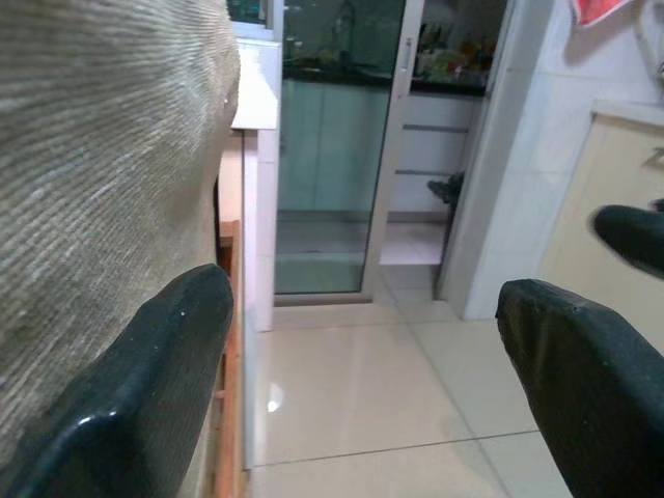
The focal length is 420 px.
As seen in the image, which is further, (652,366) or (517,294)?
(517,294)

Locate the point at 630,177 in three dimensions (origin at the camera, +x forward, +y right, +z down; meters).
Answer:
(1.026, 0.736, -0.179)

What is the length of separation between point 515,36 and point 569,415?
124.3cm

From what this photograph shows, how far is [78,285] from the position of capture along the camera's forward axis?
0.265 ft

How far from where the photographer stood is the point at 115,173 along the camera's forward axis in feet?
0.29

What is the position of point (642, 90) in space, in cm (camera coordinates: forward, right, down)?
(109.1, 81.6, -41.9)

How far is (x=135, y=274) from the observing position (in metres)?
0.10

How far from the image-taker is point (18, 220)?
65 mm

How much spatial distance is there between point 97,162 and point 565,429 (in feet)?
0.33

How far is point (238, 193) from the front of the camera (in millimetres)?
568

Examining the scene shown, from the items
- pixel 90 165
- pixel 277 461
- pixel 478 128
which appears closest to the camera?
pixel 90 165

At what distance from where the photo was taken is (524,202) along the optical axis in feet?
3.87

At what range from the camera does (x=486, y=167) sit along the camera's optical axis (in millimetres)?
1201

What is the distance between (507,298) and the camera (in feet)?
0.32

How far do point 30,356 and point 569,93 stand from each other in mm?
1267

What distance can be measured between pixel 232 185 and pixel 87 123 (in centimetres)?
49.6

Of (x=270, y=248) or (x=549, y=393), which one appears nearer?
(x=549, y=393)

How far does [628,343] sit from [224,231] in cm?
53.7

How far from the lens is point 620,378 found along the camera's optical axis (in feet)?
0.20

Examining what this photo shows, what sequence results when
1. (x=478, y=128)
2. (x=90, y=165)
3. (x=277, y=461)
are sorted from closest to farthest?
(x=90, y=165) < (x=277, y=461) < (x=478, y=128)

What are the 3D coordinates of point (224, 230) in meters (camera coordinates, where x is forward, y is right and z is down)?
(0.568, -0.145, -0.026)

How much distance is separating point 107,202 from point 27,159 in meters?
0.02

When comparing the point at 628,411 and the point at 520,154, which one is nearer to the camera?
the point at 628,411
